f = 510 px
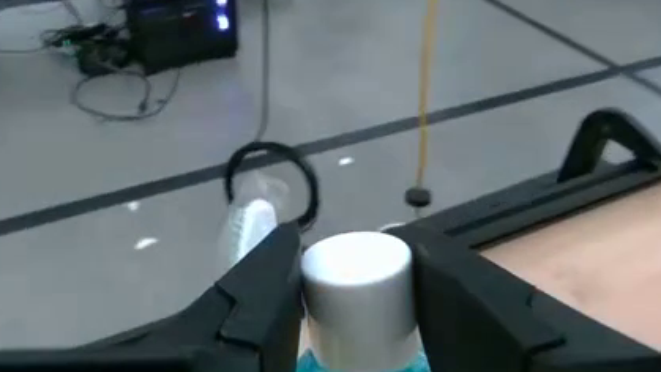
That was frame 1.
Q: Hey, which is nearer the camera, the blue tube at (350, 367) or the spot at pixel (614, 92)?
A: The blue tube at (350, 367)
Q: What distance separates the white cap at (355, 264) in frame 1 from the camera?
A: 0.1 metres
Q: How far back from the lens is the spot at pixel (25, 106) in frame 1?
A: 1.9 metres
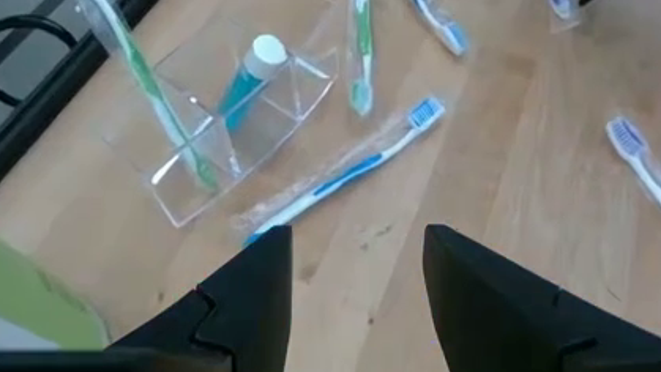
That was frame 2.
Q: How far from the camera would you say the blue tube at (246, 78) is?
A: 0.3 metres
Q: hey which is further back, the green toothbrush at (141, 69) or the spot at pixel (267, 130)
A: The spot at pixel (267, 130)
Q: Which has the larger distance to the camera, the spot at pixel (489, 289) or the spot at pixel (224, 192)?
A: The spot at pixel (224, 192)
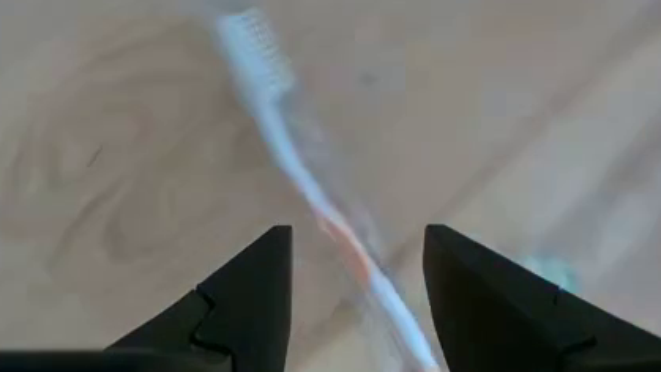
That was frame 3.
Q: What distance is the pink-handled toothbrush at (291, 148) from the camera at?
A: 0.2 metres
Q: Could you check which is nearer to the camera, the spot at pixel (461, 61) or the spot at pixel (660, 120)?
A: The spot at pixel (461, 61)
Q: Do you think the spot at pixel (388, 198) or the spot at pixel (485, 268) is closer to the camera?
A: The spot at pixel (485, 268)
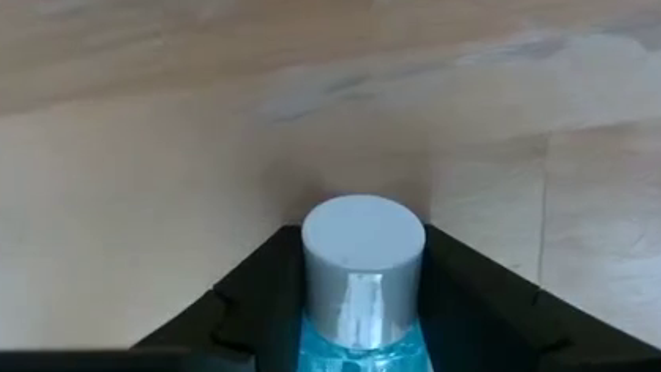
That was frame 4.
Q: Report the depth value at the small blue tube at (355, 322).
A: 0.1 metres
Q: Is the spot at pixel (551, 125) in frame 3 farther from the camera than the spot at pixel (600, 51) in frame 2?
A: No
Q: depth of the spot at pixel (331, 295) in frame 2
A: 0.3 metres
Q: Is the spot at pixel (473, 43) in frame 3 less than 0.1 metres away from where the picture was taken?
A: No
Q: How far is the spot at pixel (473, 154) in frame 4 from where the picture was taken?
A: 0.1 metres
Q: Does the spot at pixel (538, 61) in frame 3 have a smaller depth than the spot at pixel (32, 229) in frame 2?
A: Yes
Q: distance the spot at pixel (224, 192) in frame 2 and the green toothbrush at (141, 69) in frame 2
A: 0.1 metres
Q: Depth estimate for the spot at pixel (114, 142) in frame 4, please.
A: 0.1 metres
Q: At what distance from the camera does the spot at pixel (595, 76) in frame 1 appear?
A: 2.3 metres
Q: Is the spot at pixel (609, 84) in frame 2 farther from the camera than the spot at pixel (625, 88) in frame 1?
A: No
